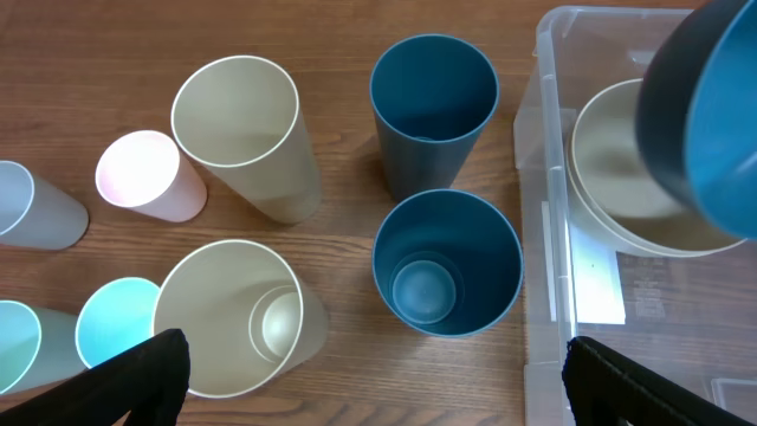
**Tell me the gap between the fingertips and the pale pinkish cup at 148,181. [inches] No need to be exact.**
14

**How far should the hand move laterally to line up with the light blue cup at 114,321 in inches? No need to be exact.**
left 9

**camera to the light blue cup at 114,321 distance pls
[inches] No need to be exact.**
13

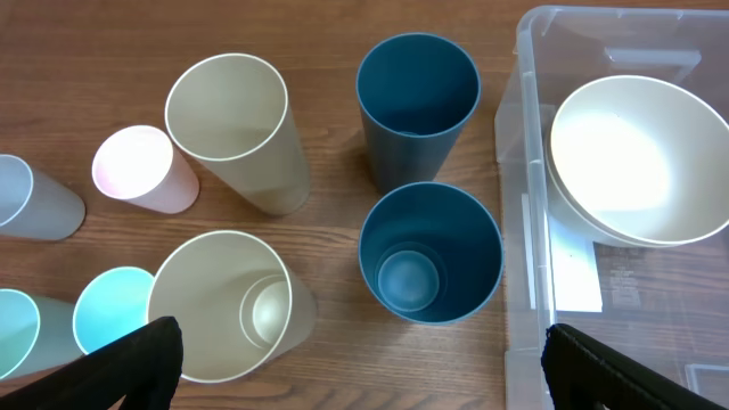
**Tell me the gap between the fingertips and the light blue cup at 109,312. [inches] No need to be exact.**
13

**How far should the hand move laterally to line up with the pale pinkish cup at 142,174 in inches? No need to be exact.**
left 9

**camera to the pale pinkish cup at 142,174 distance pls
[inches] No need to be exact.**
14

